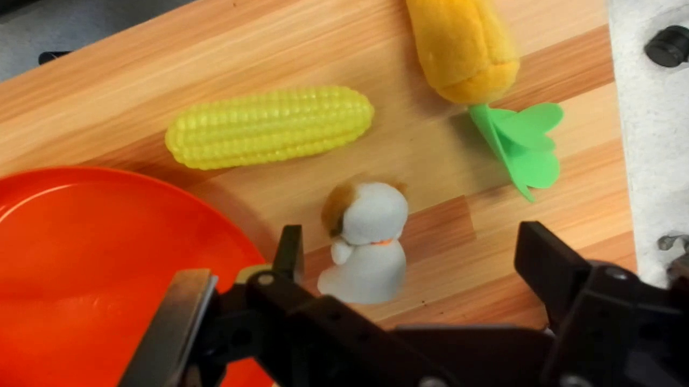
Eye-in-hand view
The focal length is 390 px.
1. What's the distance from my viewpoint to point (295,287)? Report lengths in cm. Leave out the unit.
11.0
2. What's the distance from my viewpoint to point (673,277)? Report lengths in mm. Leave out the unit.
896
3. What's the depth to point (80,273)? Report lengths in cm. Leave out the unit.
21.5
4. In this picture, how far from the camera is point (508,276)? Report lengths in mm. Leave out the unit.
235
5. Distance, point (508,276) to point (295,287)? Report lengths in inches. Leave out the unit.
6.6
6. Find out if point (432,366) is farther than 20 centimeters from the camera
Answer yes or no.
No.
